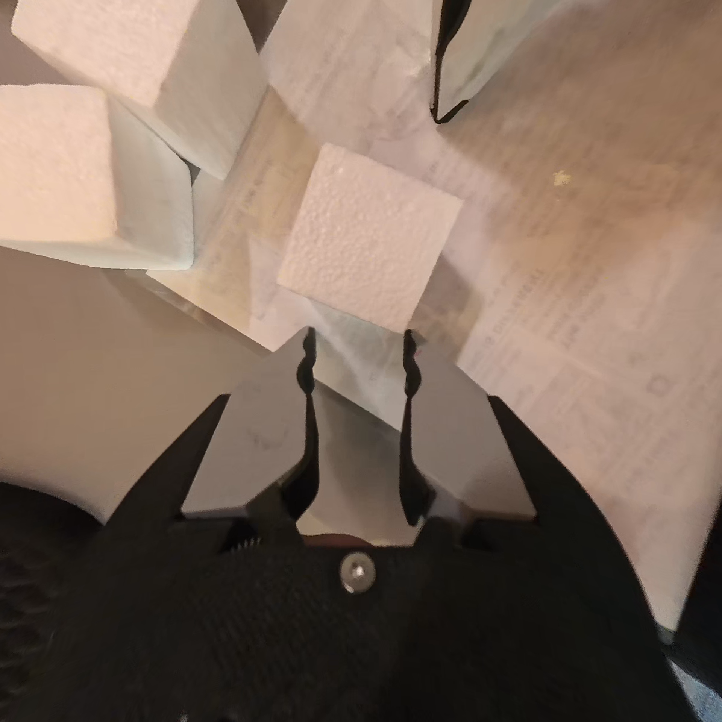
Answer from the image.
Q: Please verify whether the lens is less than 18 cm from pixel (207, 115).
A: Yes.
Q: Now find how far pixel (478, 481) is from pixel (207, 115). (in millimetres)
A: approx 157 mm
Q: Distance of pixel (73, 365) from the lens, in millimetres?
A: The camera is 156 mm from pixel (73, 365).
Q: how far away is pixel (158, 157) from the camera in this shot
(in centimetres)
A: The depth is 12.0 cm.
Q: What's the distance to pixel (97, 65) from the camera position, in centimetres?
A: Around 9.4 cm.
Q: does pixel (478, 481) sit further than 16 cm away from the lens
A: No.
